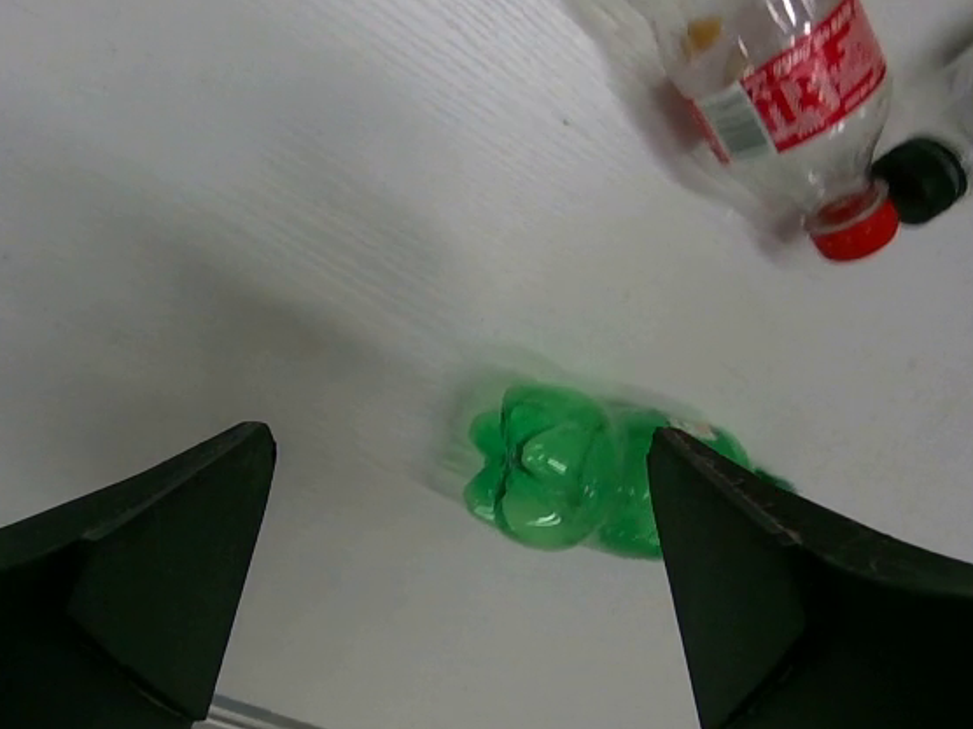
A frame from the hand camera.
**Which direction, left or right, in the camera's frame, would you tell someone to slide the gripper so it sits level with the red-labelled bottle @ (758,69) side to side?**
right

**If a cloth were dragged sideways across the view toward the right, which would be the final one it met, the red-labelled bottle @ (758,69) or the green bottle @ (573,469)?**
the red-labelled bottle

